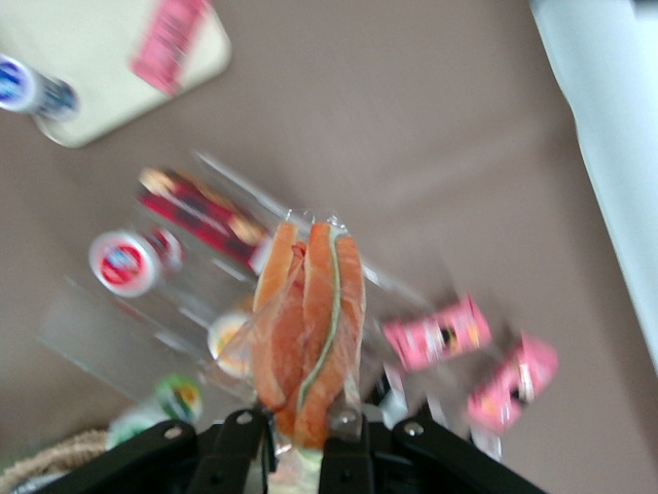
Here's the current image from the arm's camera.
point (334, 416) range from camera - 4.4in
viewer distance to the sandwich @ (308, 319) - 5.4in
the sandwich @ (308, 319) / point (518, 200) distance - 19.0in
